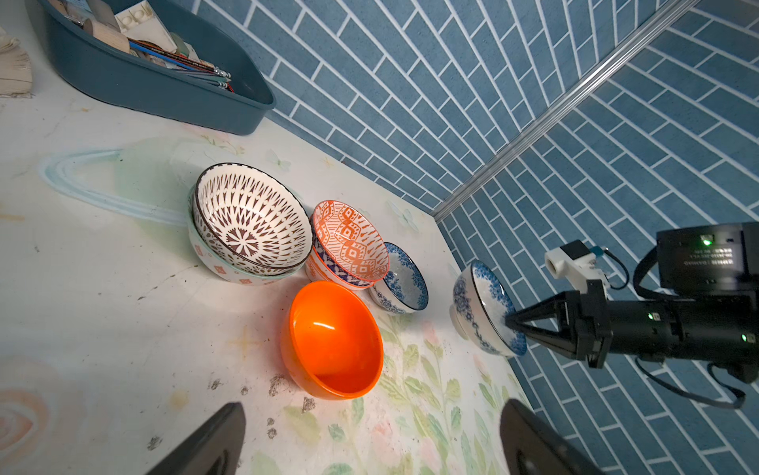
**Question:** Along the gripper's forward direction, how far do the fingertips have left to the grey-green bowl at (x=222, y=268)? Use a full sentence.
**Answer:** The grey-green bowl at (x=222, y=268) lies ahead of the gripper tips, along the gripper axis, by 13.7 cm.

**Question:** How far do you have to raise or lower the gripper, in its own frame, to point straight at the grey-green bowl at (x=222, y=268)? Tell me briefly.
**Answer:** Move the gripper 2.6 cm down.

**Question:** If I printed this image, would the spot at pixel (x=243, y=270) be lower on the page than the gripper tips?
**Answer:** No.

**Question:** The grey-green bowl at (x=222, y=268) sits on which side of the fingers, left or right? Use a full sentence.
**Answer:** The grey-green bowl at (x=222, y=268) is positioned to the gripper's left.

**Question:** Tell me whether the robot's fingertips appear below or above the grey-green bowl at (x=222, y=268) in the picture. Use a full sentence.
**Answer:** The robot's fingertips appear below the grey-green bowl at (x=222, y=268) in the picture.

